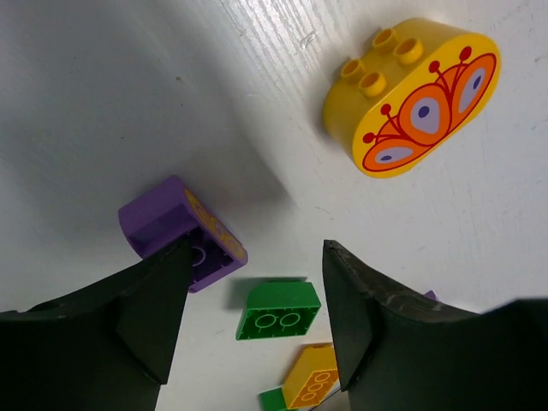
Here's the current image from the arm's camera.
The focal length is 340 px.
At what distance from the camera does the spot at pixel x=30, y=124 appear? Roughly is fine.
About 12 centimetres from the camera.

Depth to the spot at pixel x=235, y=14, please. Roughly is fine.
The camera is 12 centimetres from the spot at pixel x=235, y=14.

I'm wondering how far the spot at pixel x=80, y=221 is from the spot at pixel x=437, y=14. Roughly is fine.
roughly 18 centimetres

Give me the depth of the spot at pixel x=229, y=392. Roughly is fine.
Roughly 29 centimetres from the viewpoint.

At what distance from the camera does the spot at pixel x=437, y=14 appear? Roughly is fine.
14 centimetres from the camera.

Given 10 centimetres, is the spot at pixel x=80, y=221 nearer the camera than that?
no

